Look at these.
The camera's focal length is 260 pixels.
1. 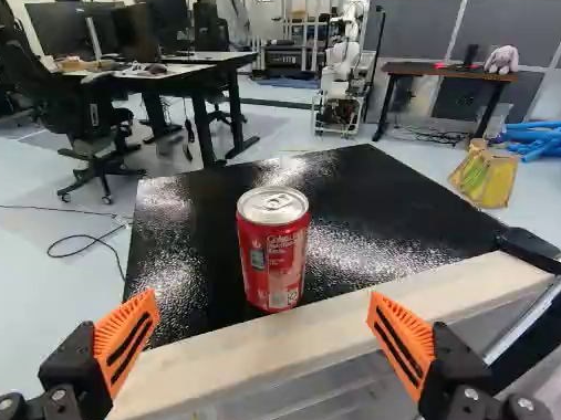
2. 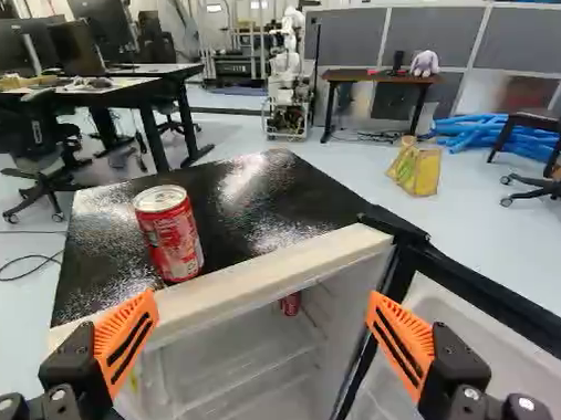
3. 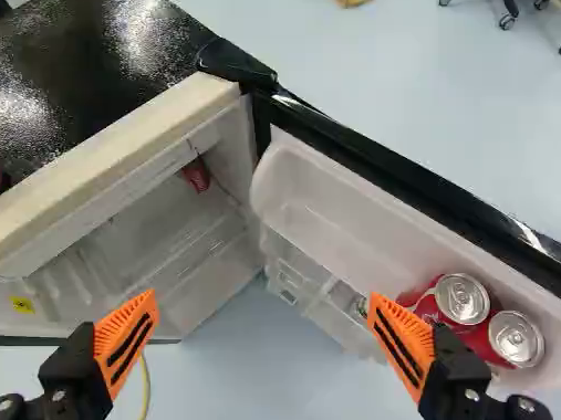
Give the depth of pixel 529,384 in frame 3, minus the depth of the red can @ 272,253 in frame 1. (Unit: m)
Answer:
0.05 metres.
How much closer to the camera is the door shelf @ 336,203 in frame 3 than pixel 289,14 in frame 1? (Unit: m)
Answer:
5.69 metres.
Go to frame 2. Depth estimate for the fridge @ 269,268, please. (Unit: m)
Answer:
Approx. 0.32 metres.
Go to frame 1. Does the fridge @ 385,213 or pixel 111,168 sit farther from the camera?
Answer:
Pixel 111,168.
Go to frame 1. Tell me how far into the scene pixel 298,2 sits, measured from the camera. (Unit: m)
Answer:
Approx. 6.04 metres.
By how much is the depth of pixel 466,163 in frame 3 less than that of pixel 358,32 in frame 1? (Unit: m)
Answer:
1.20 metres.
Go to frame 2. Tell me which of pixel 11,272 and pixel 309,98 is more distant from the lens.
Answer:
Pixel 309,98.
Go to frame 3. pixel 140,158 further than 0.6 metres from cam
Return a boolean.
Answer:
False
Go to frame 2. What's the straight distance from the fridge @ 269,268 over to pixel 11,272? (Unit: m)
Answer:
Approx. 1.81 metres.
